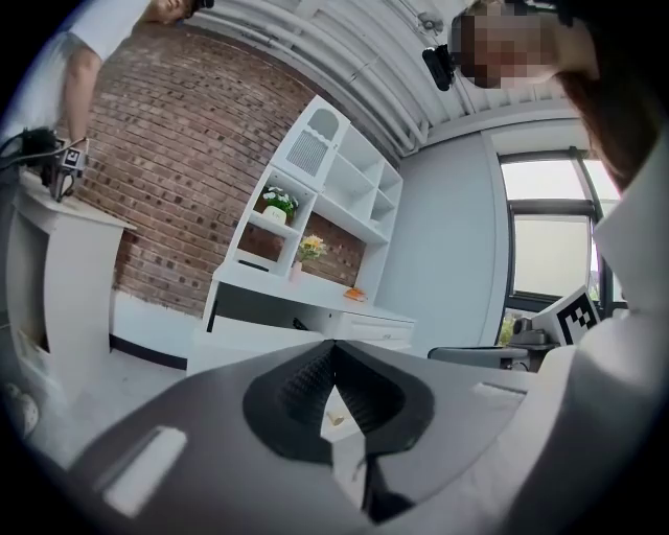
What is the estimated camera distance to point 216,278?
0.301 meters

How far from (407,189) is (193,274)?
209.9 cm

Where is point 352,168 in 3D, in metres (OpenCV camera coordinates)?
(0.125, -0.651, 0.967)

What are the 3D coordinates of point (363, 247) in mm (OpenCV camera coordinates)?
(279, -172, 1499)

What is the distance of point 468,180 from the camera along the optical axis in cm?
110.2

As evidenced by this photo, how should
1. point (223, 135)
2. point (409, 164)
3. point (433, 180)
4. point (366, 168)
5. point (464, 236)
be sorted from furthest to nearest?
point (409, 164), point (433, 180), point (366, 168), point (464, 236), point (223, 135)

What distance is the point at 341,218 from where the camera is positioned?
1075mm

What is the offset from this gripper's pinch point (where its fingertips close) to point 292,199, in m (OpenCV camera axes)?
(-0.228, -0.399, 0.668)

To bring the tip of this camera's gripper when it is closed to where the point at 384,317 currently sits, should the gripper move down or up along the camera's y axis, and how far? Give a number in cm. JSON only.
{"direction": "down", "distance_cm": 18.2}

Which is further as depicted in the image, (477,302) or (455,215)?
(455,215)

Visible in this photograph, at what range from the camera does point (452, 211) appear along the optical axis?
1.179 m

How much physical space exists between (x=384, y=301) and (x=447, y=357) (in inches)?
54.69

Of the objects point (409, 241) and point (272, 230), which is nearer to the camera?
point (272, 230)

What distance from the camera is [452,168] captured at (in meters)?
1.257

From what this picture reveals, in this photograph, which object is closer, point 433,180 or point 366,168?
point 366,168

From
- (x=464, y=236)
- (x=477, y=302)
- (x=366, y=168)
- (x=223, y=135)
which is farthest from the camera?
(x=366, y=168)

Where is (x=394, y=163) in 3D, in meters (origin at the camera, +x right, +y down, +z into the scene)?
(0.781, -1.316, 1.768)

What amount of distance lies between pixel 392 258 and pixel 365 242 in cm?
32.5

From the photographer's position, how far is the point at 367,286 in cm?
124.4

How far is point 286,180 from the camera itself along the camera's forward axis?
2.420 feet

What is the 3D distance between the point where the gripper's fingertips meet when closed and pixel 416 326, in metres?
1.301

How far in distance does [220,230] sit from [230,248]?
0.335m

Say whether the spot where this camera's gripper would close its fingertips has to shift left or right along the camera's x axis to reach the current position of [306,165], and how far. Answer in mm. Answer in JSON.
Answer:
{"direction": "left", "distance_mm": 154}

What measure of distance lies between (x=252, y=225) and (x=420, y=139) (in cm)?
184.6

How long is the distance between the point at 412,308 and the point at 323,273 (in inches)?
31.53

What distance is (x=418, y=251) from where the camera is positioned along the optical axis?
133.2 centimetres

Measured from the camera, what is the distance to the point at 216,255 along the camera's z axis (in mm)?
810
